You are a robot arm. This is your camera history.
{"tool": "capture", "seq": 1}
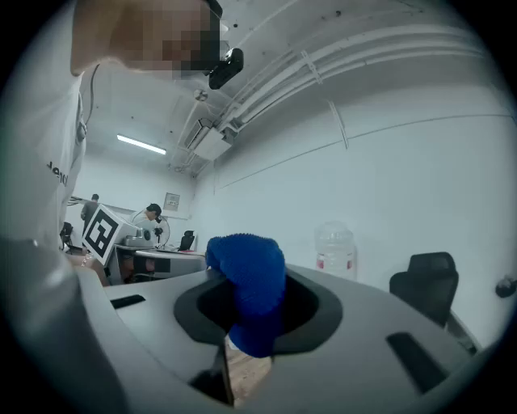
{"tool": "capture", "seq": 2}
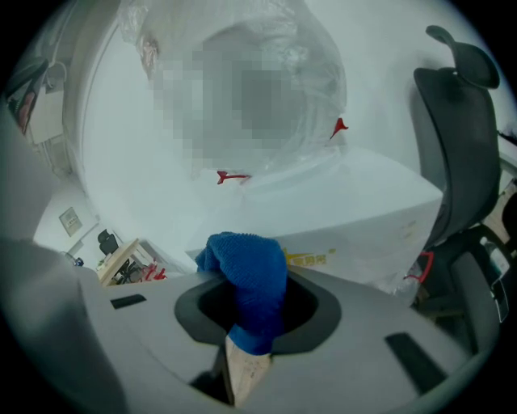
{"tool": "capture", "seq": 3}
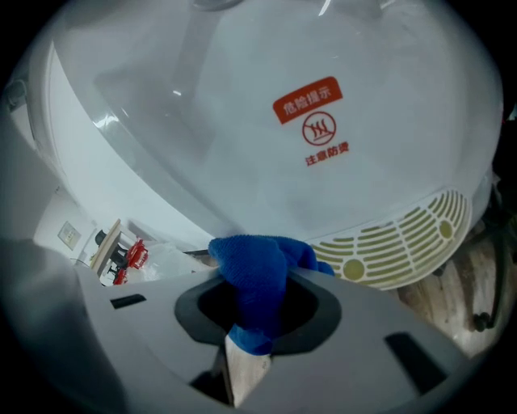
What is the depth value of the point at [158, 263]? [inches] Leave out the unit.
16.6

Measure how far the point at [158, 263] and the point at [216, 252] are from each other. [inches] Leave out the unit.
23.0

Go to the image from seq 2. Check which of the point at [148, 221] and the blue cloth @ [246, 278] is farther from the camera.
point at [148, 221]

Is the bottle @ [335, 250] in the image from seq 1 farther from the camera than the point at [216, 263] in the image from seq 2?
yes

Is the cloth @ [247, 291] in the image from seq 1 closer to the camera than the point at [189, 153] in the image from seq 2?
yes

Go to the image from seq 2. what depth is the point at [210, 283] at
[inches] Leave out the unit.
2.6

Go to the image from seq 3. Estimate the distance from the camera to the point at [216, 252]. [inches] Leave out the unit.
3.1

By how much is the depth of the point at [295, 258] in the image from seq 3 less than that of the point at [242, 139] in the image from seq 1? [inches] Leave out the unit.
79.7

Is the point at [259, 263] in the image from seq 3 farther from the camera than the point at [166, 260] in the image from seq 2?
no

